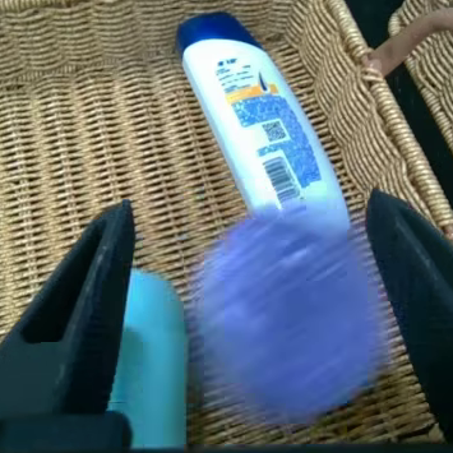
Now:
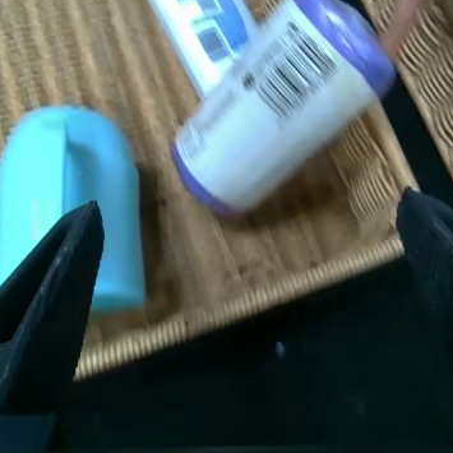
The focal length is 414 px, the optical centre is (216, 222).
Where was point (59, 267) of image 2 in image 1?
on the gripper
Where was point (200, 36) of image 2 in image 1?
[268, 169]
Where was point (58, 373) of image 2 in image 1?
on the gripper
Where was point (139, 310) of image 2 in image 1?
out of view
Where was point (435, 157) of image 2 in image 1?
out of view
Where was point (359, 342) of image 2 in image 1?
out of view
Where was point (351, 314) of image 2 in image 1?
out of view
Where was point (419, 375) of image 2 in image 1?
out of view
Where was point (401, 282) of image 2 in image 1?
out of view
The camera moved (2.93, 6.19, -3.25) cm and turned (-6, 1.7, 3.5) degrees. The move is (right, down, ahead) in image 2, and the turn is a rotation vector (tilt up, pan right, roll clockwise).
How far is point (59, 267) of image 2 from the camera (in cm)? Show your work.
In image 1: it moves with the camera, so can't triangulate
Depth ≈ 9.4 cm
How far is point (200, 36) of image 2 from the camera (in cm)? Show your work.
In image 1: (268, 169)
Lens distortion: small
Without the rotation = (268, 169) rotated by (6, -1.7, -3.5) degrees = (252, 122)
Disparity in y = 122 - 36 = 86 px
Pixels from centre = 122 - 222 = -100 px
Depth = (focal length * move down - pixels from centre * move ahead) / disparity = (414 * 6.19 - (-100) * (-3.25)) / 86 = (2562.66 - 325) / 86 = 2237.66 / 86 = 26.0 cm
